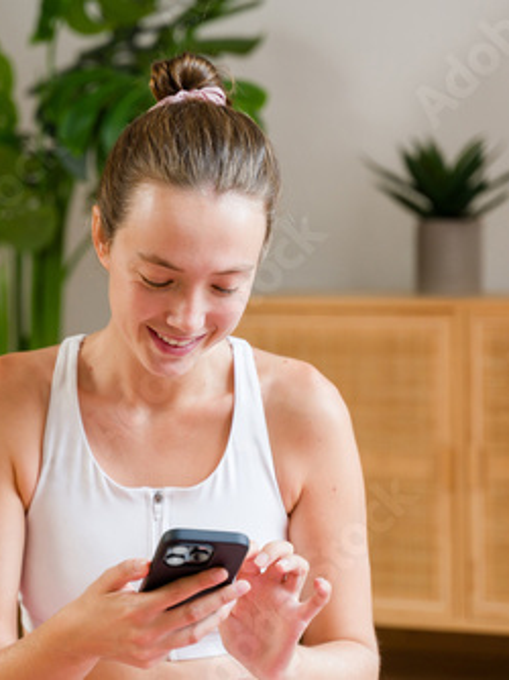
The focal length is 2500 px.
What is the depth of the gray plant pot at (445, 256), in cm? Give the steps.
Endpoints: (449, 219), (449, 295)
Actual size: about 17.8 cm
Size in pixels = 295 - 219 = 76 px
Depth = focal length * actual size / size in pixels = 2500 * 17.8 / 76 = 585.5 cm
